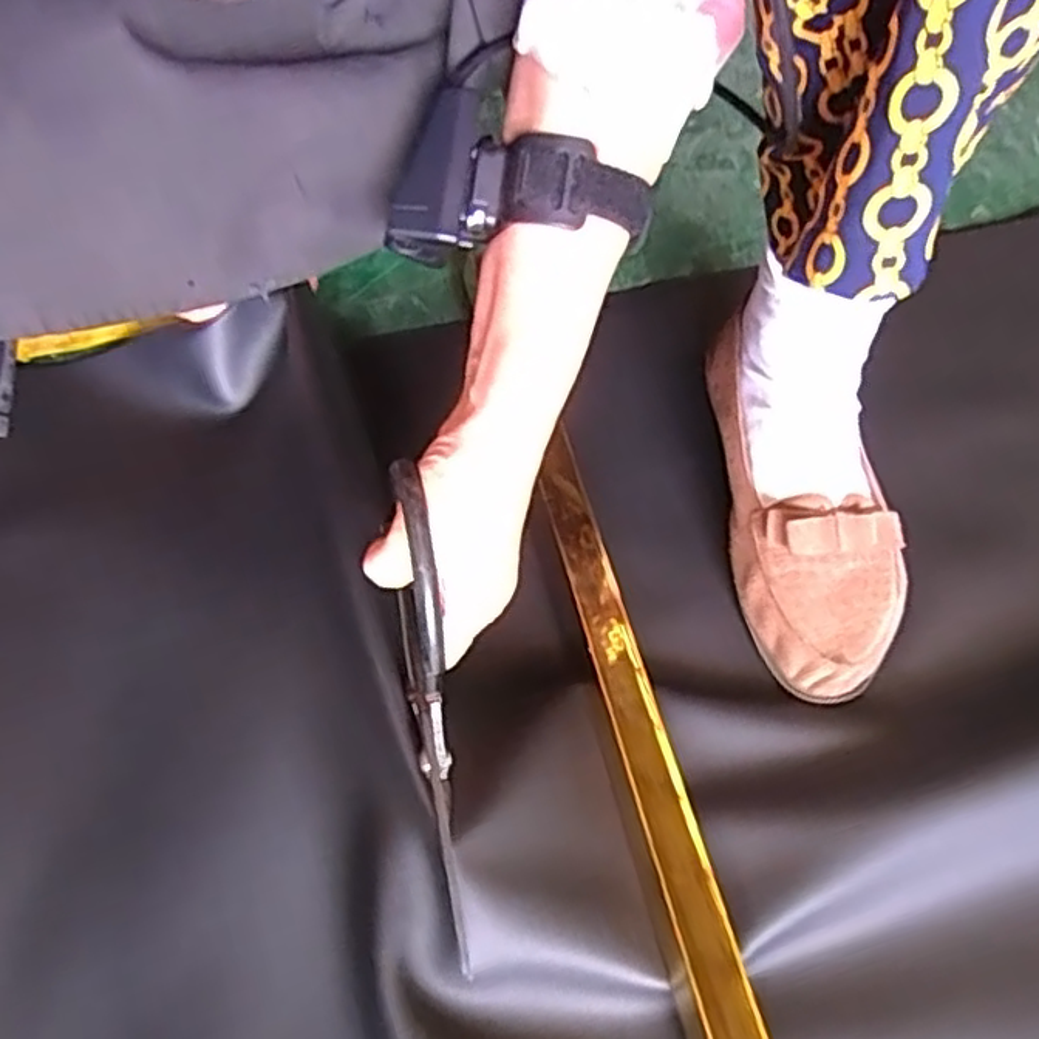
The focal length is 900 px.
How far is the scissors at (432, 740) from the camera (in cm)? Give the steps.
Edges: (408, 459), (459, 959)
Physical size parallel to the image plane ≈ 22.4 cm
Size in pixels = √((459 - 408)² + (959 - 459)²) = 503 px
Distance from the camera = focal length × physical size / size in pixels = 900 × 22.4 / 503 = 40.1 cm
